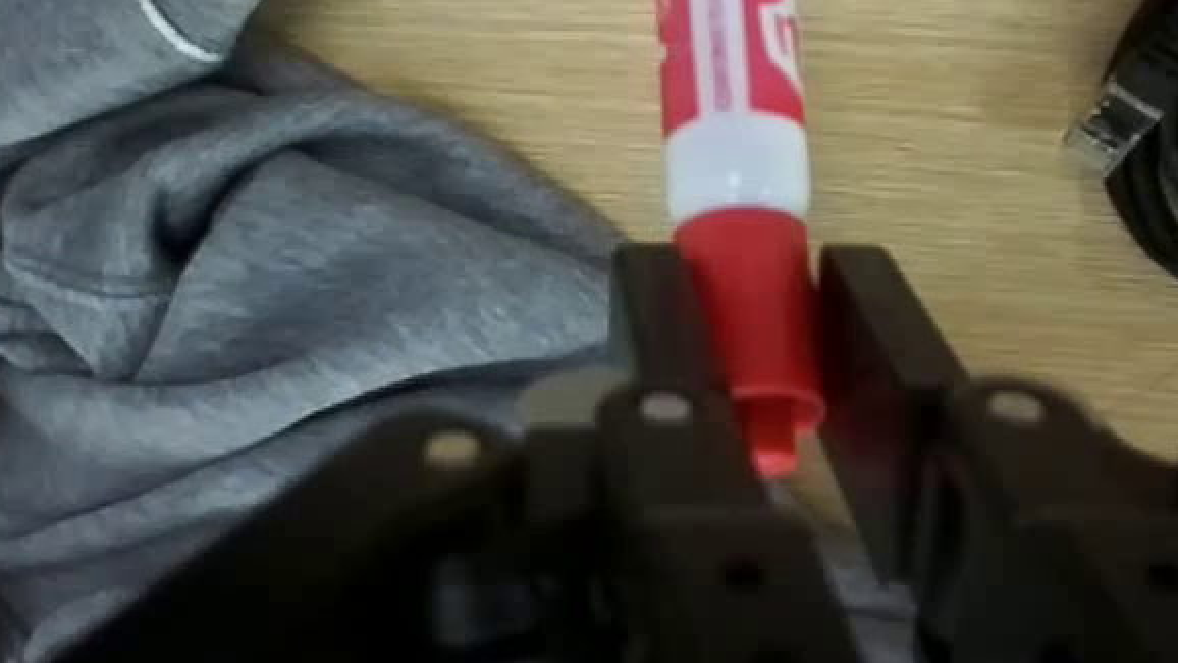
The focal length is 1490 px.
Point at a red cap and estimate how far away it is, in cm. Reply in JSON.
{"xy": [740, 245], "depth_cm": 16.7}
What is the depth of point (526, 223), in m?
0.35
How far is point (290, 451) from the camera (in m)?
0.33
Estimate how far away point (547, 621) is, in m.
0.12
